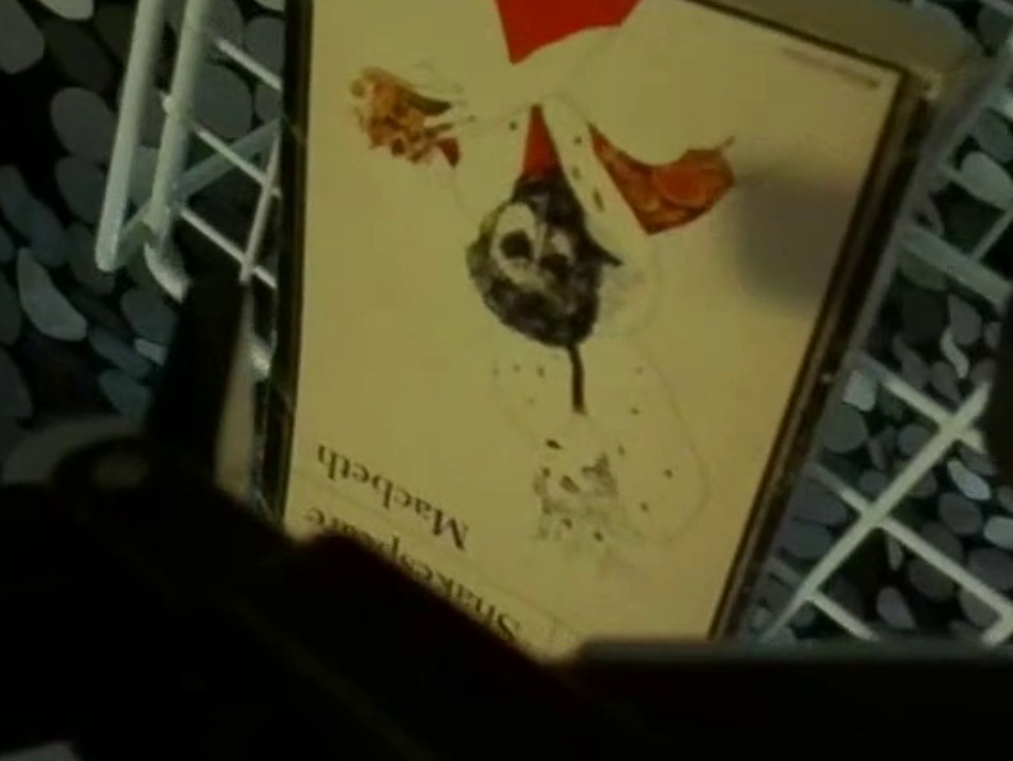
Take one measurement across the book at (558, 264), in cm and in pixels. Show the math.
Actual size ≈ 10.5 cm
Edge pixels: (282, 157), (840, 374)
Size in pixels = √((840 − 282)² + (374 − 157)²) = 599 px
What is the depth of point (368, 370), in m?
0.28
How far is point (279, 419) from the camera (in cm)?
30.1
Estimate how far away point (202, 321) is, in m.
0.14
